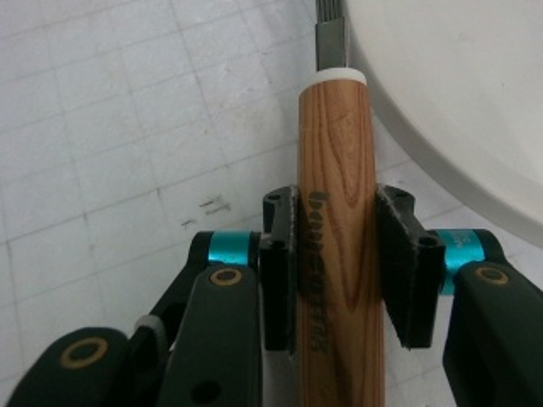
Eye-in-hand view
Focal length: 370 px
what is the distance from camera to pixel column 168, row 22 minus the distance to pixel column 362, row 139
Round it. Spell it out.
Two inches
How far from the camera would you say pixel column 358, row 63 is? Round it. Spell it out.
Five inches
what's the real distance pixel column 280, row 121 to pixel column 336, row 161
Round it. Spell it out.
Two inches
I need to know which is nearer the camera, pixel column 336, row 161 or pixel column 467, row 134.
Pixel column 336, row 161
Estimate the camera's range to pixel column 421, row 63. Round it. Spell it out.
Five inches
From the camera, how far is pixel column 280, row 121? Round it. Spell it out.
Five inches
